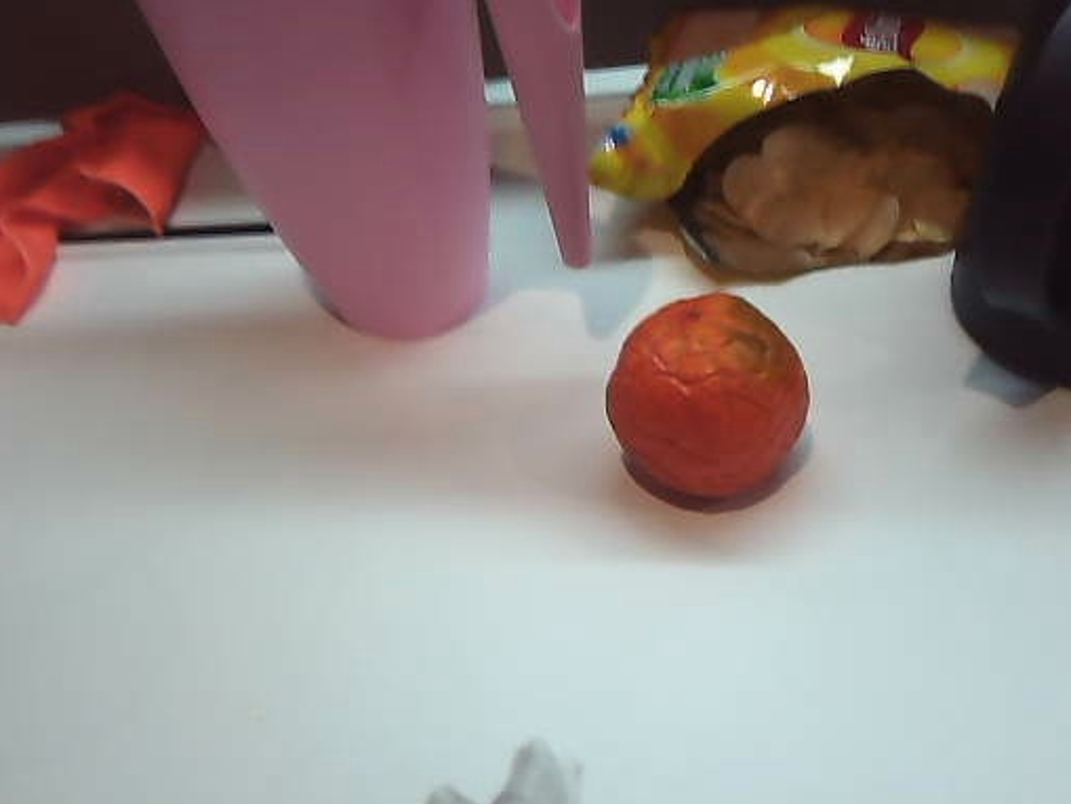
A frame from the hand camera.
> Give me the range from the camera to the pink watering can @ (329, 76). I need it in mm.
It's 358 mm away.
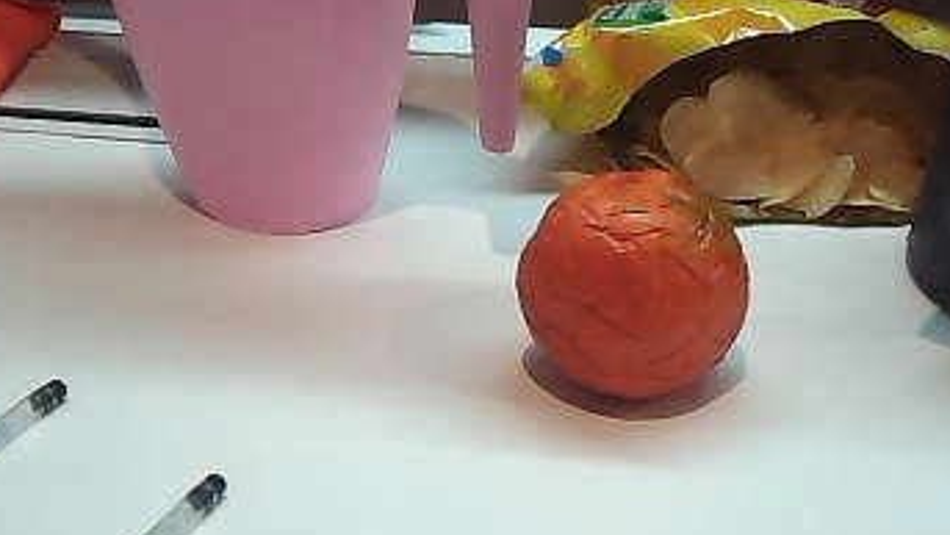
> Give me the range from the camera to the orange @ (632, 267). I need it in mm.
It's 377 mm away.
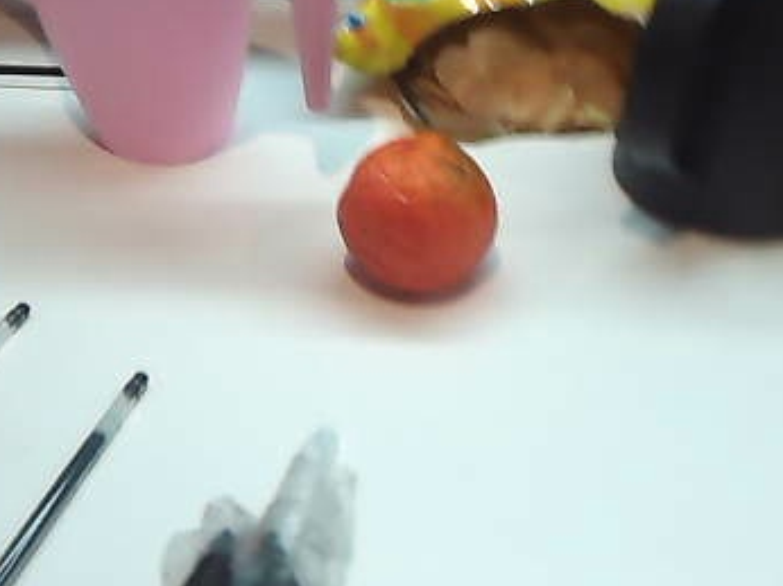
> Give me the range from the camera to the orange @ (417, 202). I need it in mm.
It's 450 mm away.
